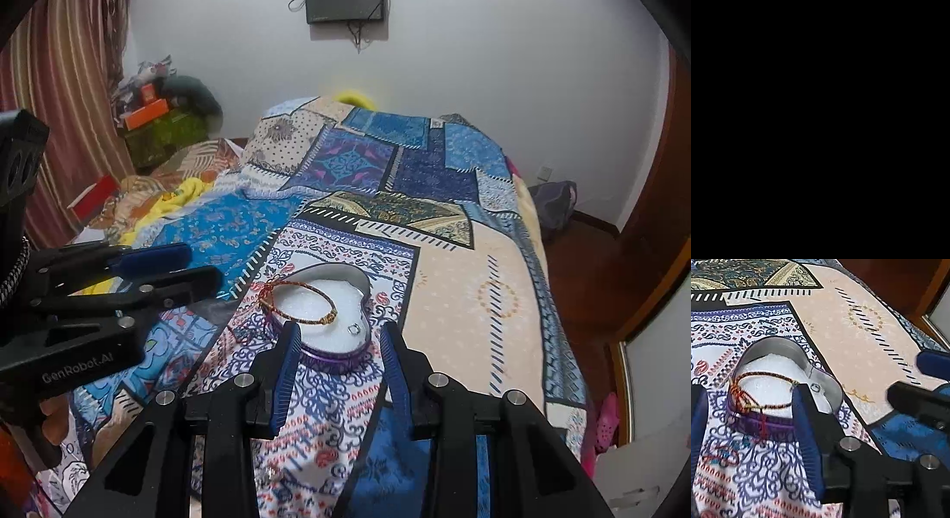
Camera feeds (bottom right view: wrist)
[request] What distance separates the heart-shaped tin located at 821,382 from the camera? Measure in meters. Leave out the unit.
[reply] 0.250
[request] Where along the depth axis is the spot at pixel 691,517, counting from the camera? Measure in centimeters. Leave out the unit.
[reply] 17.8
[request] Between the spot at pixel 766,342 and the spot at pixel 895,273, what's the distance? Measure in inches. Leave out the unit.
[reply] 71.3
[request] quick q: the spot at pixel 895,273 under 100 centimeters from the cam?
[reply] nope
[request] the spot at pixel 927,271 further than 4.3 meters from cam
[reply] nope
